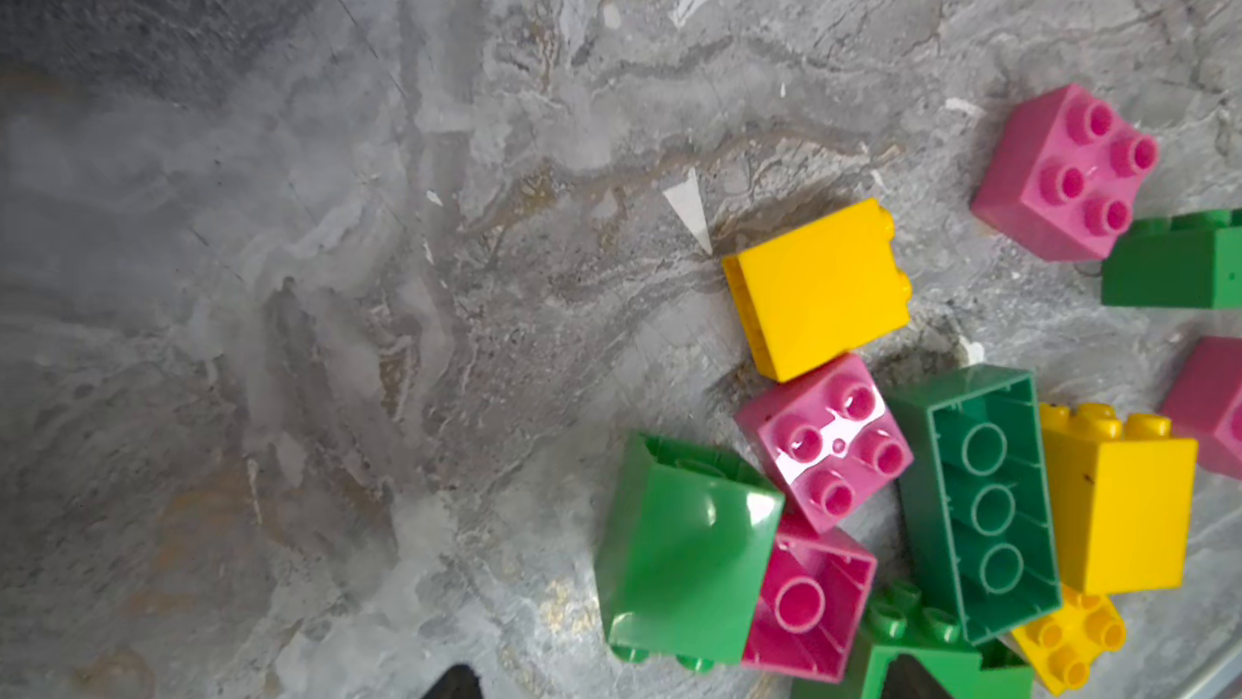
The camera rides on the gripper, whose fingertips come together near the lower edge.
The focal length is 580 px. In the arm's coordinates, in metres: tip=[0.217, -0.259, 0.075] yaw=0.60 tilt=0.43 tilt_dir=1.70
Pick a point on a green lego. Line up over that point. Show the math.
Green lego: pixel (681, 545)
Where the gripper would land: (641, 600)
Offset right in the image ≈ 0.009 m
Offset up in the image ≈ 0.011 m
Image right, in the arm's axes = (cos(yaw), sin(yaw)) = (cos(0.60), sin(0.60)) = (0.825, 0.565)
Image up, in the arm's axes = (-sin(yaw), cos(yaw)) = (-0.565, 0.825)
Move = offset right · image right + offset up · image up = 0.009 · (0.825, 0.565) + 0.011 · (-0.565, 0.825) = (0.001, 0.014) m
New position = tip + move = (0.217, -0.259) + (0.001, 0.014) = (0.218, -0.245) m
Length of the move = √(0.001² + 0.014²) = 0.014 m
Lined up already (within 0.02 m)? 0.014 < 0.02, so yes
